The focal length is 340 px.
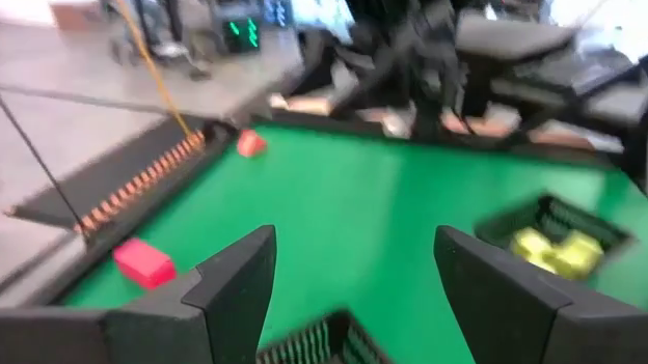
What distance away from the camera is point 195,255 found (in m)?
0.41

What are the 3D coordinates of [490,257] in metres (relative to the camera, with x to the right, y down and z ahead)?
(0.040, 0.018, 0.080)

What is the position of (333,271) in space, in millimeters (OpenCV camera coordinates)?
(12, 106, 398)

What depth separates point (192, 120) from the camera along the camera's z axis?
9.269 feet

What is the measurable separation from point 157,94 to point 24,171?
4.809ft

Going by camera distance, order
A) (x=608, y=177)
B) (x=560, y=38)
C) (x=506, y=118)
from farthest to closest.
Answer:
(x=560, y=38), (x=506, y=118), (x=608, y=177)

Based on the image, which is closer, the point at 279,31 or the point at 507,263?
the point at 507,263

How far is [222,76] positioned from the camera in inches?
152.08

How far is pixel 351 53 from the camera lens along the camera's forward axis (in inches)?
13.60

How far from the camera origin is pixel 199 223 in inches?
18.25

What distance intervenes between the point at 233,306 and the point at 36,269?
190.3cm

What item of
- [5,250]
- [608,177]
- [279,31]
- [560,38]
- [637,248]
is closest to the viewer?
[637,248]

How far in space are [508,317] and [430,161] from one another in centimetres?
58.0

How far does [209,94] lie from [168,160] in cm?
129.9

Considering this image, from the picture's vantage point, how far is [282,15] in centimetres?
555.6

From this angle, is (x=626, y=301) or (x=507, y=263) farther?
(x=626, y=301)

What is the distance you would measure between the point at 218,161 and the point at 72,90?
3.64 metres

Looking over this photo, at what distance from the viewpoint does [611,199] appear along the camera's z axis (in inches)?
20.91

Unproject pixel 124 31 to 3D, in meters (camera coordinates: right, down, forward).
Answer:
(-2.937, -2.211, 4.929)

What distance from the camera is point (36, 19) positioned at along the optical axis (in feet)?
16.27

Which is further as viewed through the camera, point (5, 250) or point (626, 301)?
point (5, 250)

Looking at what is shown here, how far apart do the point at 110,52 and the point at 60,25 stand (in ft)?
5.38

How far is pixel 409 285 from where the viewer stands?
0.38m
